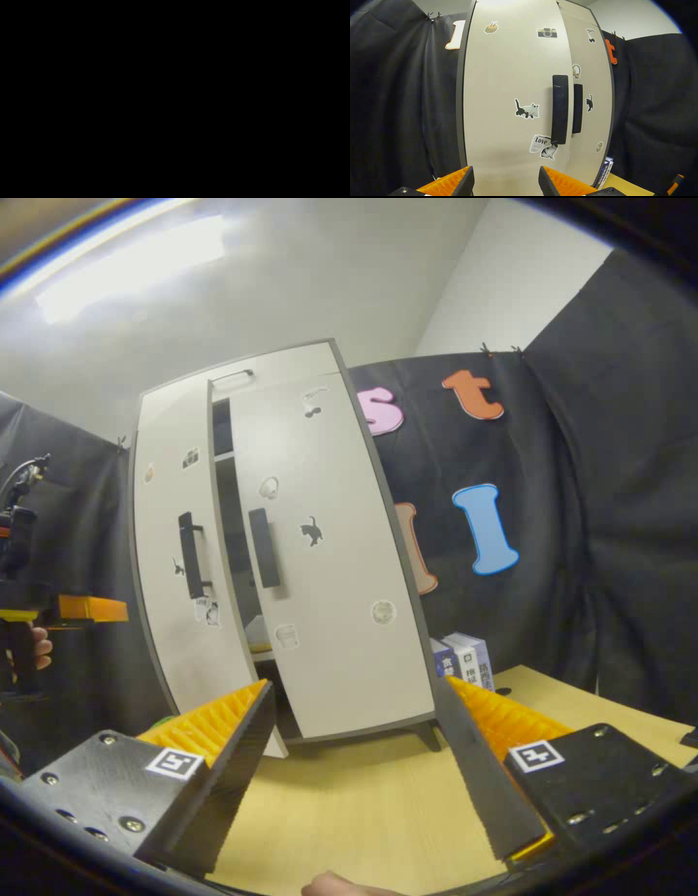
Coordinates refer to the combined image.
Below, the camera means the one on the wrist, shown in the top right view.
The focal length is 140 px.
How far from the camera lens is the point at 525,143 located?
263 millimetres

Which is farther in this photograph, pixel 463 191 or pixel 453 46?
pixel 453 46

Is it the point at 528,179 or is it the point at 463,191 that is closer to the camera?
the point at 463,191

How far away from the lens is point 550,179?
10.7 centimetres

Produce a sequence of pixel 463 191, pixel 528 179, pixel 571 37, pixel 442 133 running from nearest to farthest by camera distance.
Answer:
pixel 463 191 → pixel 528 179 → pixel 571 37 → pixel 442 133

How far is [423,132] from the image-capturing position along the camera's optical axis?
65.9cm

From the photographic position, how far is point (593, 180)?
19.50 inches

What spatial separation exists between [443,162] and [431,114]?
0.387 metres

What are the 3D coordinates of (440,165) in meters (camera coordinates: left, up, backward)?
(0.561, -0.513, -0.661)

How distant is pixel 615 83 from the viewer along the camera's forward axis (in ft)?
3.148

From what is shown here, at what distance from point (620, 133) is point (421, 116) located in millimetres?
1613

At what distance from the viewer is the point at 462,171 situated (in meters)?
0.111

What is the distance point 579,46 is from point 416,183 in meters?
1.380

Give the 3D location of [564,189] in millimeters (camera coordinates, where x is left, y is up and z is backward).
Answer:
(-39, -88, -86)

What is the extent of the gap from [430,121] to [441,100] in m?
0.172

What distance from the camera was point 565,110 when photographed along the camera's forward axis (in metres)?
0.247

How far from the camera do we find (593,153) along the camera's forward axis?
47.6 cm

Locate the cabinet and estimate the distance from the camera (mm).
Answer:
(533,96), 265 mm
